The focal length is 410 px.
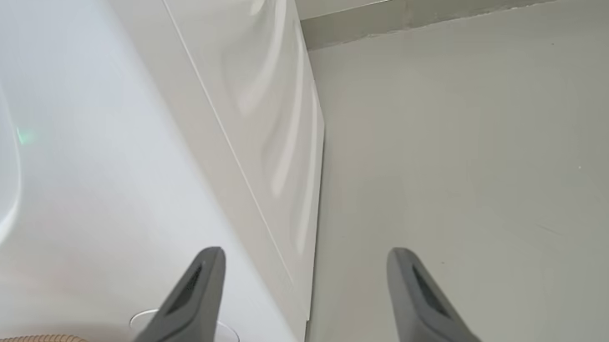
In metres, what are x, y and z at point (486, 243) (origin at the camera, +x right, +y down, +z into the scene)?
(0.213, 0.086, 0.487)

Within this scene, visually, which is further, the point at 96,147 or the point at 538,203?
the point at 538,203

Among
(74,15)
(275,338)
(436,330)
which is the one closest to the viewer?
(436,330)

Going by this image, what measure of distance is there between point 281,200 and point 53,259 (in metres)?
0.201

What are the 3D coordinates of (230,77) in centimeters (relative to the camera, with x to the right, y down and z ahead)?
(-5.6, -7.0, 31.1)

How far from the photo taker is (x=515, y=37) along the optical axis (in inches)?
32.24

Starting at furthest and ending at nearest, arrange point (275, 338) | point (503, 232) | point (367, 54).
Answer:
point (367, 54) > point (503, 232) > point (275, 338)

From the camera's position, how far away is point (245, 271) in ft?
1.042

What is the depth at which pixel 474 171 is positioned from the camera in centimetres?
58.0

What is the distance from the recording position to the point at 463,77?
2.497 feet

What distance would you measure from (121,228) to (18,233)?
0.088m

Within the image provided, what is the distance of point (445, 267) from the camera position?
475 mm

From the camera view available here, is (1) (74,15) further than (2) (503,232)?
No

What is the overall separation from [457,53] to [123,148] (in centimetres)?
74.6

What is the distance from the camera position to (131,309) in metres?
0.367

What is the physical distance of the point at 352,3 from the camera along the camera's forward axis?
0.949 meters

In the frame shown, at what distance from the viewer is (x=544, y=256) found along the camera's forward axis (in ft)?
1.493

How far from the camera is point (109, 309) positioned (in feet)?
1.212

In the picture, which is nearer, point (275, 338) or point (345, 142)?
point (275, 338)

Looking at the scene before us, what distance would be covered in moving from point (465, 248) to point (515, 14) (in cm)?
62.9

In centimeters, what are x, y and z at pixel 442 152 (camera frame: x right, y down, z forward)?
(20.5, -2.7, 62.5)

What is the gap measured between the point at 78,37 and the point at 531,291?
0.458 m

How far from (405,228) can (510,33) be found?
1.756 feet
